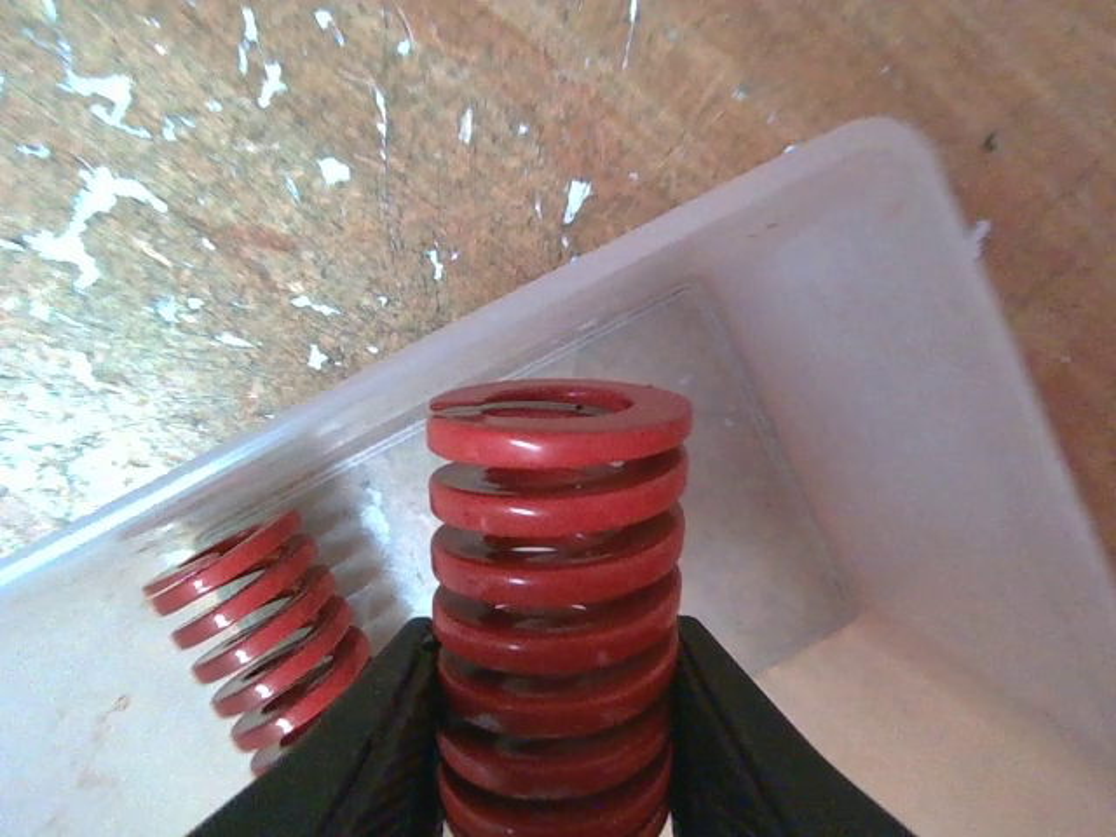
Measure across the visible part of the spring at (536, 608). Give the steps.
True size ≈ 2.7 cm
Opposite edges: (433, 608), (677, 608)
Size in pixels = 677 − 433 = 244 px
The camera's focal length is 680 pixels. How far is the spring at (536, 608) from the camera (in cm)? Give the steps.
Depth = focal length × true size / size in pixels = 680 × 2.7 / 244 = 7.5 cm
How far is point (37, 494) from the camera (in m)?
0.143
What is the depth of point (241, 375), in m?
0.144
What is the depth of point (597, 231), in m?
0.147
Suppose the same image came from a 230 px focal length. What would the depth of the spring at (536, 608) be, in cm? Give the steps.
Depth = focal length × true size / size in pixels = 230 × 2.7 / 244 = 2.5 cm
